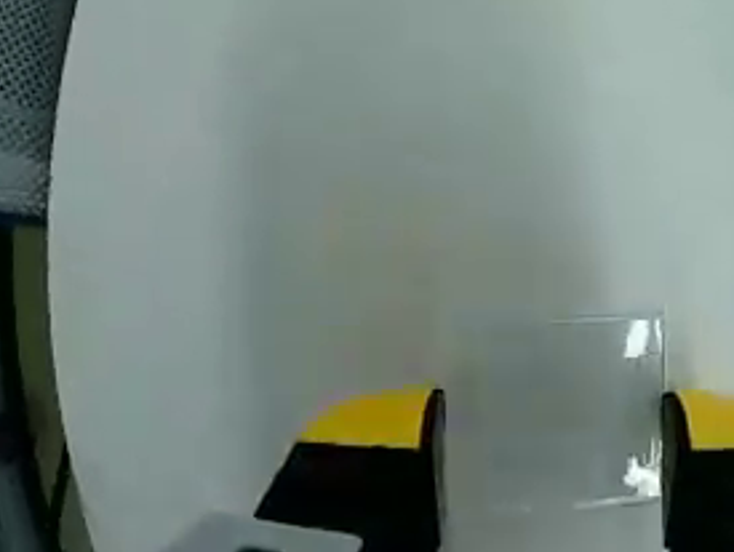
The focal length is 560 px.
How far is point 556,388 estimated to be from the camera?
125 millimetres

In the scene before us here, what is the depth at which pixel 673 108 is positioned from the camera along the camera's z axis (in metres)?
0.115

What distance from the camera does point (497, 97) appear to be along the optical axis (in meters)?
0.128

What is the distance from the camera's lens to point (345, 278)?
141 mm

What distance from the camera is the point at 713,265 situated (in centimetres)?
11.3

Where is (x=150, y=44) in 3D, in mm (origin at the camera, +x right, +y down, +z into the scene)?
(-74, -68, 162)

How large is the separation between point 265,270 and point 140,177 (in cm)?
5.3

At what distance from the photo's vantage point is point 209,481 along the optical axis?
0.511 feet

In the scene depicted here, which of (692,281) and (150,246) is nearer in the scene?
(692,281)

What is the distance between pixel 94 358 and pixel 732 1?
216 mm

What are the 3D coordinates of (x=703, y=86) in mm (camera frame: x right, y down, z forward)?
(80, -44, 112)

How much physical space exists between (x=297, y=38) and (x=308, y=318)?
75 millimetres

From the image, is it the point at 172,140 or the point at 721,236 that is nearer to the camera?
the point at 721,236

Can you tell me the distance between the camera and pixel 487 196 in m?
0.129

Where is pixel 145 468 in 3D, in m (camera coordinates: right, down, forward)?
(-0.074, 0.063, 0.164)

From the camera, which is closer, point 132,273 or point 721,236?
point 721,236

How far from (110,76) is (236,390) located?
10.7cm

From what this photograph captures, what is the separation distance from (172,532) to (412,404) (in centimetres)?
11.0

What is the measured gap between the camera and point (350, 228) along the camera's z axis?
0.459 feet

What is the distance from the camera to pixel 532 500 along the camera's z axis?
0.128 meters

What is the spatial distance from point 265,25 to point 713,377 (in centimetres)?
15.1
